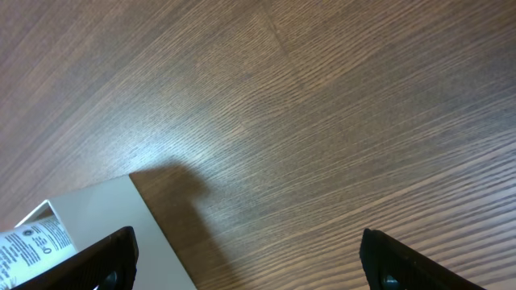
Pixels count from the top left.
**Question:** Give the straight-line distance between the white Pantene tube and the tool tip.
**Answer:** 25.8 centimetres

